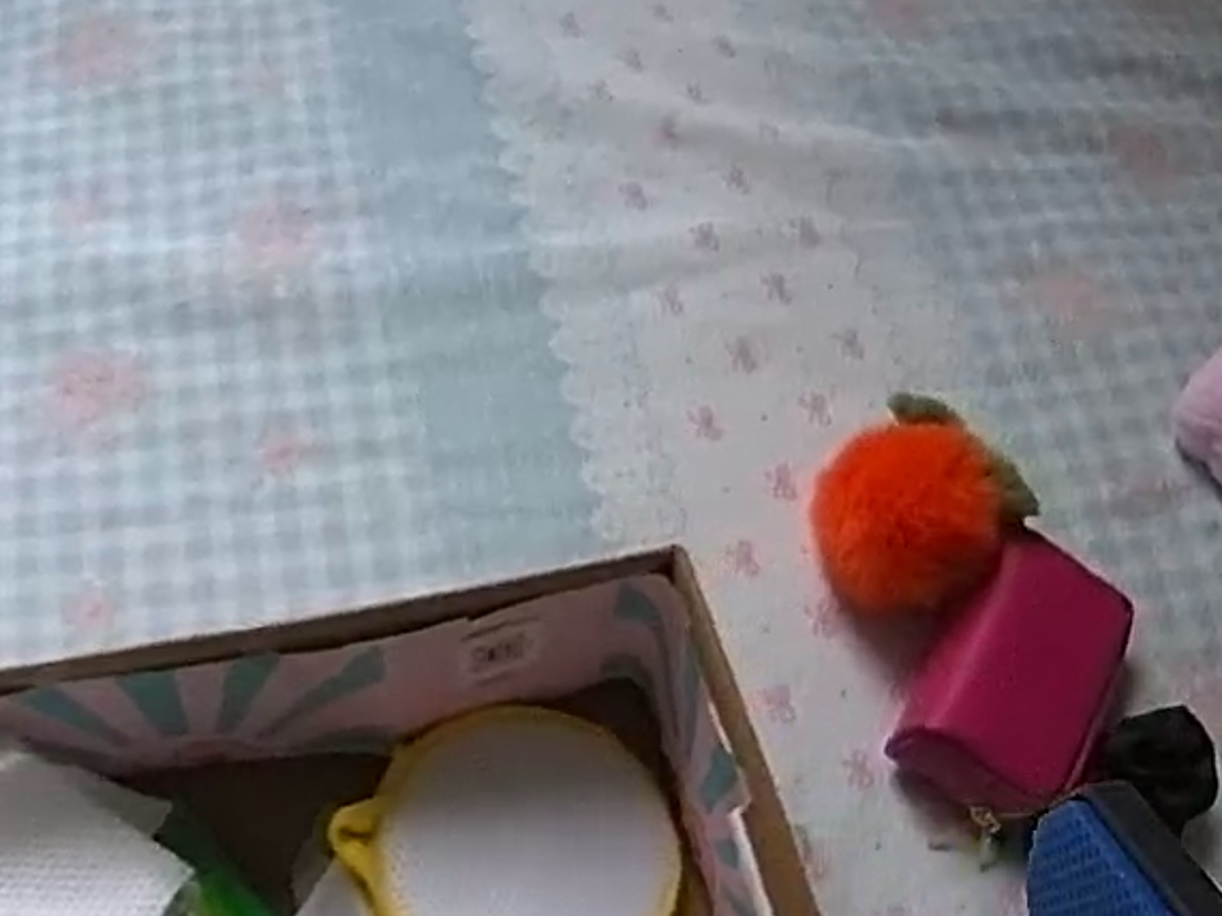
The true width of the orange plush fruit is 8 cm.
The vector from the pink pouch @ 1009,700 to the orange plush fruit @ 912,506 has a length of 8 cm.
